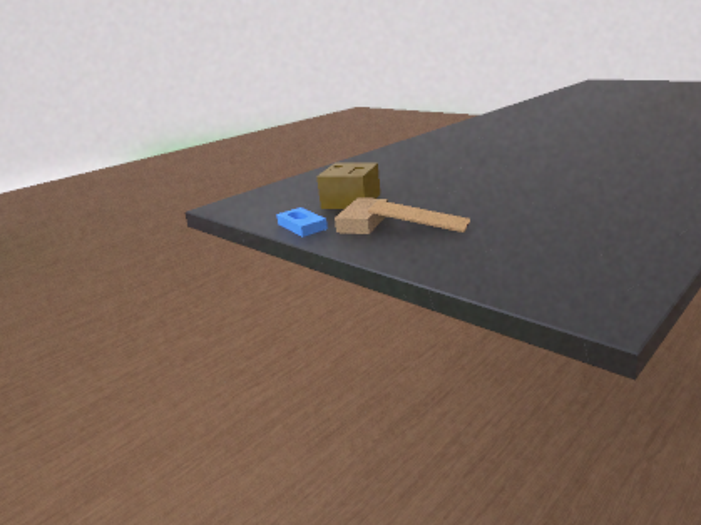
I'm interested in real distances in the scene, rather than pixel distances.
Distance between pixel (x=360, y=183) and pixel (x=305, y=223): 12.3 centimeters
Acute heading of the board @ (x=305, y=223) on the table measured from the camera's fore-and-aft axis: 31°
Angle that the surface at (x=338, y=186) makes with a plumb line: 0°
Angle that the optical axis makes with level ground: 24°
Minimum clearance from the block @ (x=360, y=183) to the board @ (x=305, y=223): 4.3 centimeters
